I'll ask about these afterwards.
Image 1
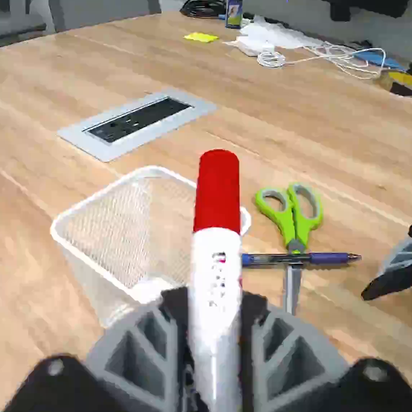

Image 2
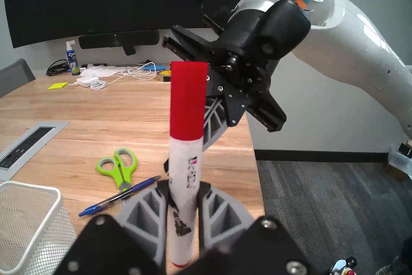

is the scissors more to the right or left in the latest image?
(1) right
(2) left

2

